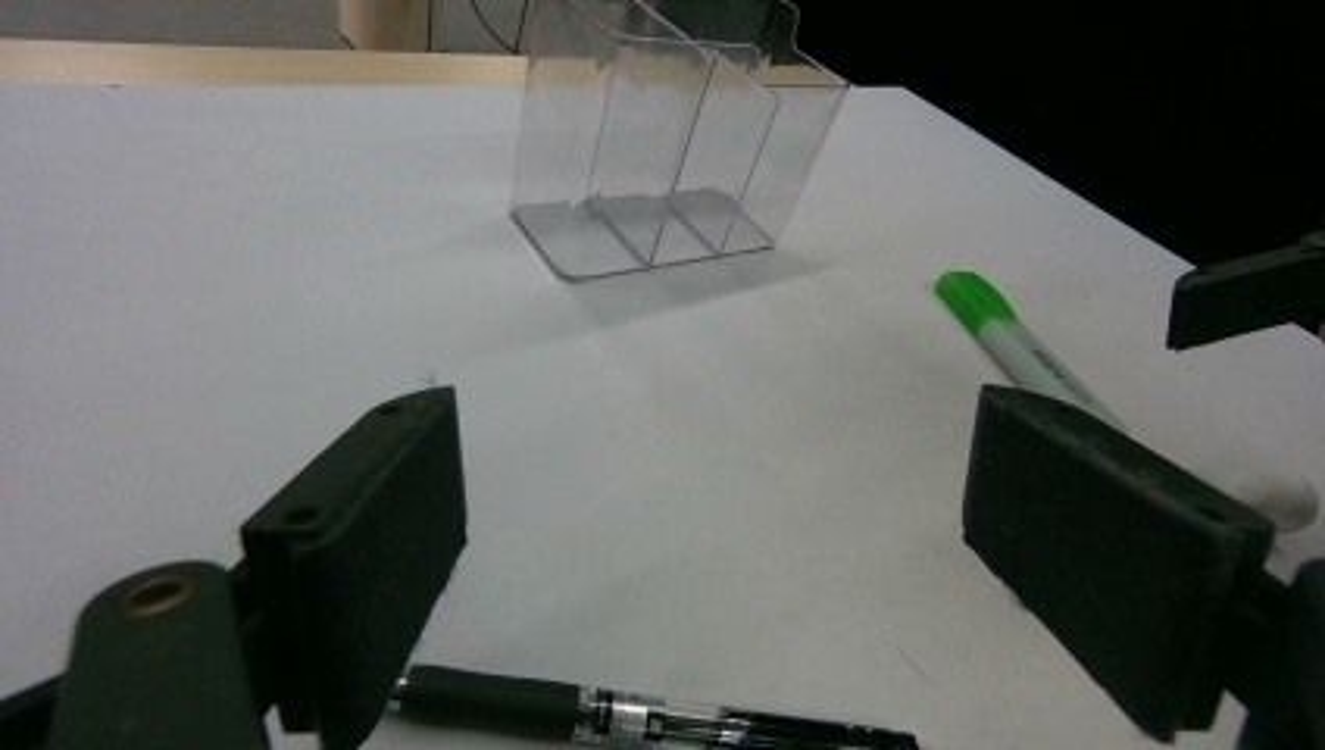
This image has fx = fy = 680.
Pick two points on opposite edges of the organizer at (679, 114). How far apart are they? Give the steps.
True span ≈ 13.4 cm
Opposite edges: (520, 139), (823, 139)
Span in the image = 823 - 520 = 303 px
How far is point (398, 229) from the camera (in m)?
0.280
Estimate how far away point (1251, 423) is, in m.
0.349
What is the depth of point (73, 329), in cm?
20.1
